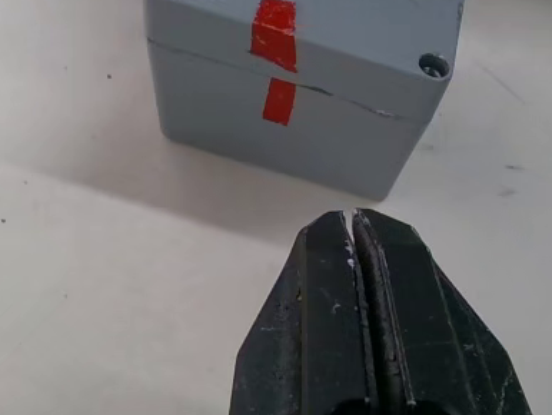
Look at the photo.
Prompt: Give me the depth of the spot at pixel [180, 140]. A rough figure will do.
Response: 7 in

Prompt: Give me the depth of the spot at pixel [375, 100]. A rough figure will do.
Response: 5 in

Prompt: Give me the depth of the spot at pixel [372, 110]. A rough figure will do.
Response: 6 in

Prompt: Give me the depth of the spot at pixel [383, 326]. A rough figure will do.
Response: 3 in

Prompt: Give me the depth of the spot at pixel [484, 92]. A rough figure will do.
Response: 8 in

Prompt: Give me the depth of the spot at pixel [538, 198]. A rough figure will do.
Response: 7 in

